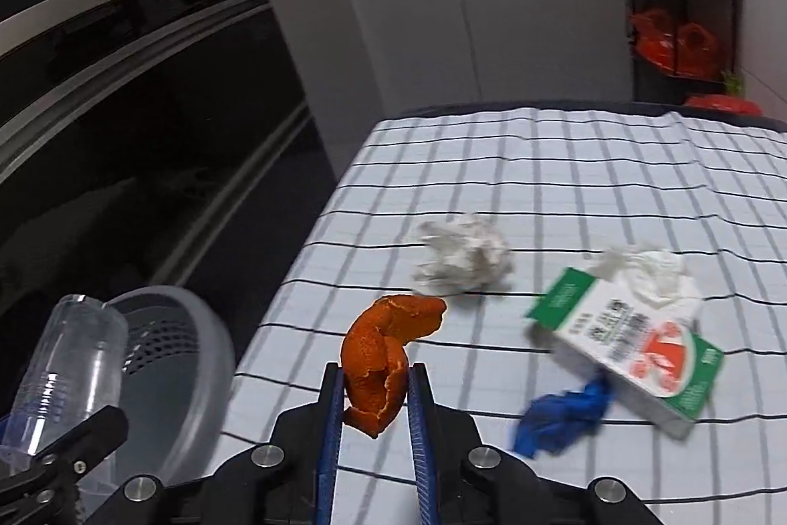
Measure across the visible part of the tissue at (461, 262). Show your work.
True size ≈ 5.0 cm
Edge pixels: (455, 220), (465, 290)
Size in the image = √((465 − 455)² + (290 − 220)²) = 71 px
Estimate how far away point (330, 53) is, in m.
1.002
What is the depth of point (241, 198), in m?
0.708
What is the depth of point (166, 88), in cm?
50.9
